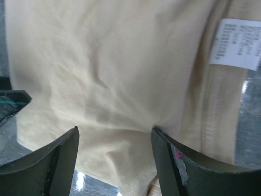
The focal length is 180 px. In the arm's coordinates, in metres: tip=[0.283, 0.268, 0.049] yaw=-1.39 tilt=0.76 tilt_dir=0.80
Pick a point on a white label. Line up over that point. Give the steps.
White label: at (237, 44)
Where the gripper would land: (120, 127)
Gap right in the image ≈ 0.080 m
Gap up in the image ≈ 0.069 m
Image right, in the arm's axes = (cos(yaw), sin(yaw)) = (cos(-1.39), sin(-1.39)) = (0.180, -0.984)
Image up, in the arm's axes = (-sin(yaw), cos(yaw)) = (0.984, 0.180)
Move = gap right × image right + gap up × image up = 0.080 × (0.180, -0.984) + 0.069 × (0.984, 0.180) = (0.082, -0.066) m
Target = tip + move = (0.283, 0.268) + (0.082, -0.066) = (0.365, 0.202) m
Distance to move = √(0.082² + (-0.066)²) = 0.105 m
Lined up already (within 0.02 m)? 0.105 ≥ 0.02, so no
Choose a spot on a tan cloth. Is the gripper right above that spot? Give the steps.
Tan cloth: at (109, 80)
Where the gripper would land: (120, 127)
Gap right in the image ≈ -0.010 m
Gap up in the image ≈ 0.041 m
Image right, in the arm's axes = (cos(yaw), sin(yaw)) = (cos(-1.39), sin(-1.39)) = (0.180, -0.984)
Image up, in the arm's axes = (-sin(yaw), cos(yaw)) = (0.984, 0.180)
Move = gap right × image right + gap up × image up = -0.010 × (0.180, -0.984) + 0.041 × (0.984, 0.180) = (0.039, 0.017) m
Target = tip + move = (0.283, 0.268) + (0.039, 0.017) = (0.322, 0.285) m
Distance to move = √(0.039² + 0.017²) = 0.043 m
Lined up (within 0.02 m)? 0.043 ≥ 0.02, so no
